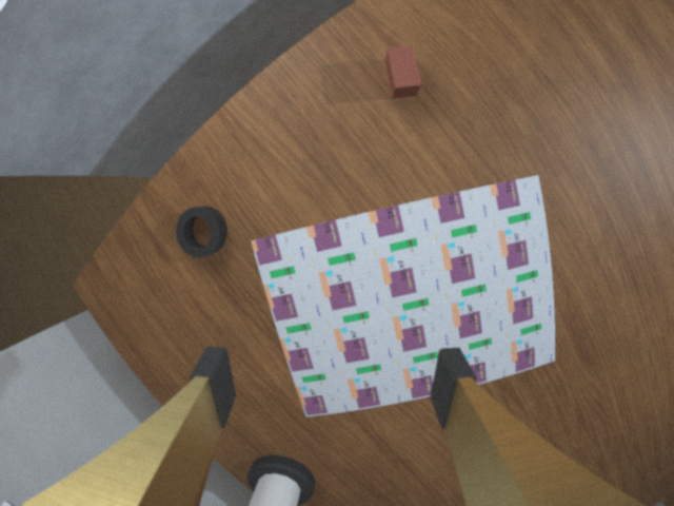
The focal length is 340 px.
The estimated distance from the spot at column 48, row 244 to the block at pixel column 402, row 72 is 202.8 centimeters.
Measured from the camera, the block at pixel column 402, row 72 is 25.8 centimeters away.
The spot at column 48, row 244 has a depth from the camera of 141.4 centimeters.
